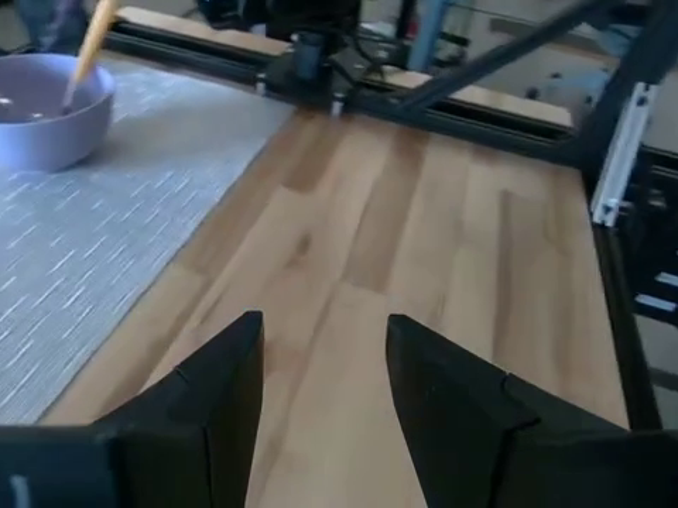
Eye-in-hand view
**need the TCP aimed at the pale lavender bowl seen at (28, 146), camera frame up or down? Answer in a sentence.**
Seen from the hand camera, aiming at the pale lavender bowl calls for a shift up.

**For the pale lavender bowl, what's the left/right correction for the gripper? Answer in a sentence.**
Centering the tool tip on the pale lavender bowl calls for a sideways translation of 241 mm left.

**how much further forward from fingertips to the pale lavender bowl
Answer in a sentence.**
Along the gripper's pointing direction, the pale lavender bowl lies ahead of the fingertips by 309 mm.

